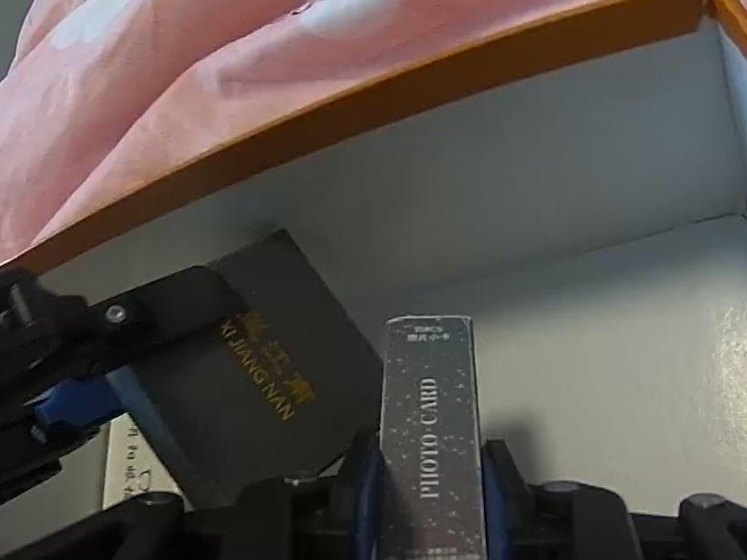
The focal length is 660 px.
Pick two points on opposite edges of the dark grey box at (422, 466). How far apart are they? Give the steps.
Actual size: about 1.6 cm
Edges: (385, 468), (479, 465)
Size in the image = sqrt((479 - 385)^2 + (468 - 465)^2) = 94 px
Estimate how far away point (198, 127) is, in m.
0.330
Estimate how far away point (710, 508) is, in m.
0.081
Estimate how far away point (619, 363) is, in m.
0.221
